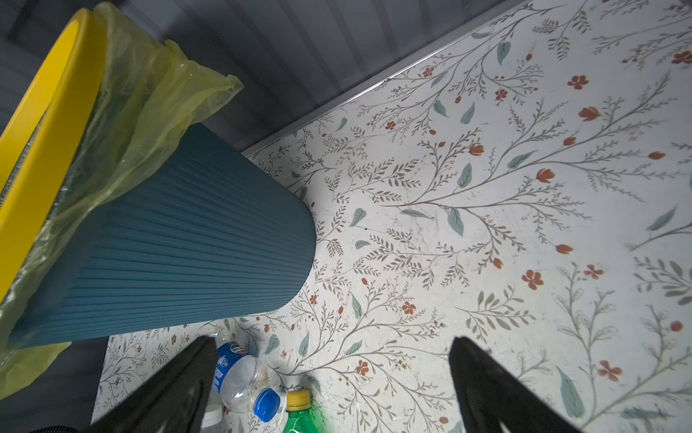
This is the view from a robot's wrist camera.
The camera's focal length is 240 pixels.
Q: Relative to the green bottle seen at (294,406), does the gripper go away from or toward it when sliding slightly left in the camera's view?
A: toward
Q: Is a left pan the correct fix for the white cap seen at (214,411) being off-centre?
A: yes
Q: Is the part of the dark-blue bin seen at (198,248) lost if only the left half of the frame is kept?
A: no
